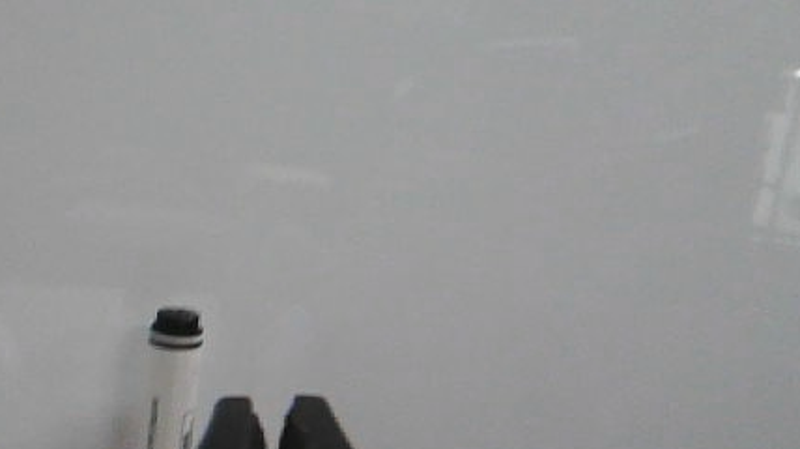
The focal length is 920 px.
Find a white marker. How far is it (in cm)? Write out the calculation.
Pixel: (176, 335)
Opposite edges: (147, 421), (193, 425)
Size in the image = sqrt((193 - 147)^2 + (425 - 421)^2) = 46 px
Physical size: about 1.3 cm
Distance from the camera = focal length * physical size / size in the image = 920 * 1.3 / 46 = 26.0 cm
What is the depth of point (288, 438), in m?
0.101
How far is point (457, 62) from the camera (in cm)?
29.7
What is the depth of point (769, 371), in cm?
37.4
